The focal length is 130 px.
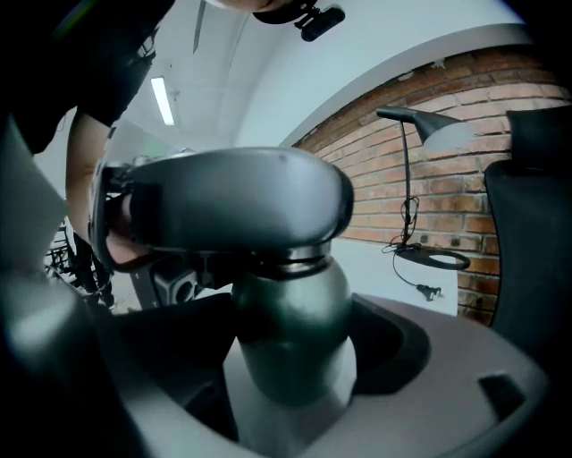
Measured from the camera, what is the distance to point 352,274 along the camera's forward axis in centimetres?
28.7

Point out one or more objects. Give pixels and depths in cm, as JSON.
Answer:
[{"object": "bottle", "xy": [290, 335], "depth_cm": 7.3}]

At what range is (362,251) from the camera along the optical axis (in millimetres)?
437

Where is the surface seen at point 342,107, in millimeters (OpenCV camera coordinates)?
(275, -641, 556)

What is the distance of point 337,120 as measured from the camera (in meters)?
0.61

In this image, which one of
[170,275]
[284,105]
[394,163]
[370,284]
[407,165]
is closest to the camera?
[170,275]

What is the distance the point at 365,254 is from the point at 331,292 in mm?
390

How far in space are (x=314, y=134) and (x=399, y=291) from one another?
0.94m

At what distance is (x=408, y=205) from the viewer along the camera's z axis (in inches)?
12.56

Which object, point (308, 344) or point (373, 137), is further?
point (373, 137)

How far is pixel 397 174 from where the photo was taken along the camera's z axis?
0.42 m

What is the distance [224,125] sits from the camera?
2.82m

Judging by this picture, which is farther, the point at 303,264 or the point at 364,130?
the point at 364,130

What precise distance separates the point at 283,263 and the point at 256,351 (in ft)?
0.26

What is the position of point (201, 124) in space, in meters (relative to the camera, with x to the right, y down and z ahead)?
(-2.284, -2.629, 2.584)

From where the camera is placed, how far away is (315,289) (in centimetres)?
7.8

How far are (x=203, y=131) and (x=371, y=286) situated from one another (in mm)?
4622

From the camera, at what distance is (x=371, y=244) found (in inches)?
19.93
